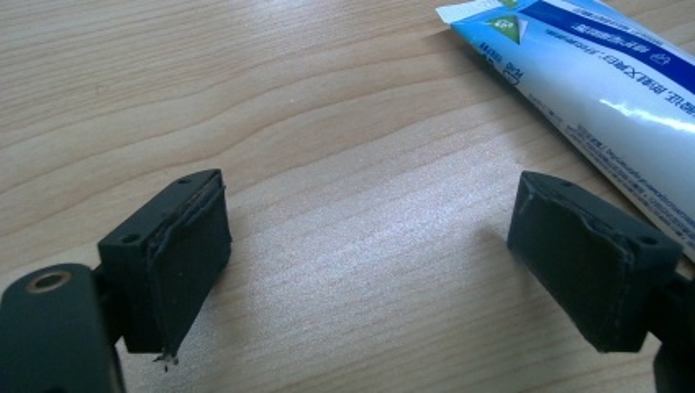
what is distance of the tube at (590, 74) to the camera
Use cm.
about 10.3 cm
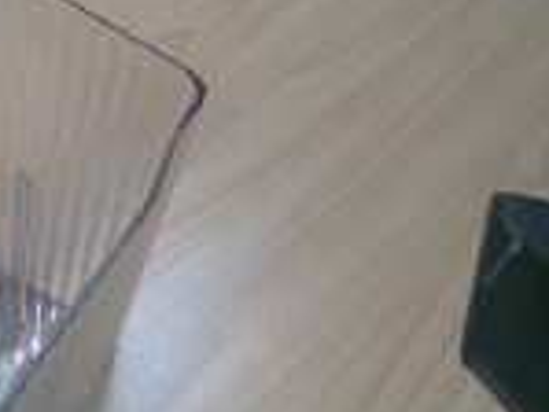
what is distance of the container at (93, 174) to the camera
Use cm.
about 20.7 cm
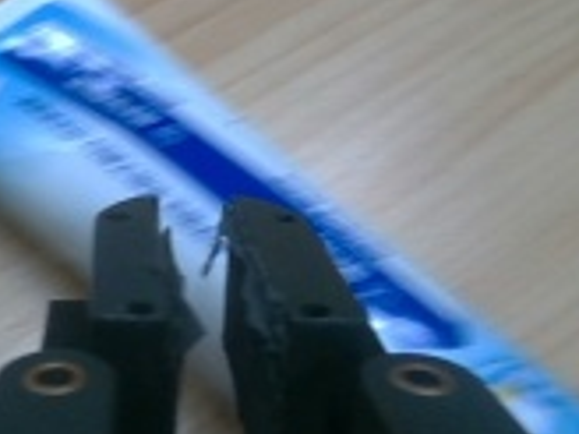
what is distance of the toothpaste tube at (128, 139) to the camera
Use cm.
about 14.0 cm
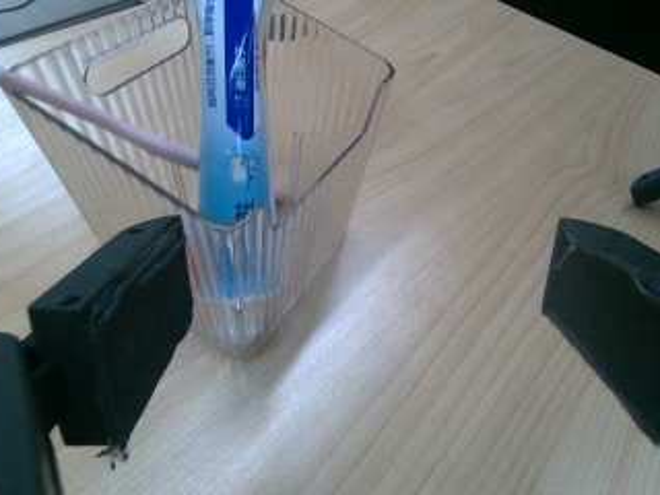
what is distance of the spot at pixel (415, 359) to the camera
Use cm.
about 22.0 cm
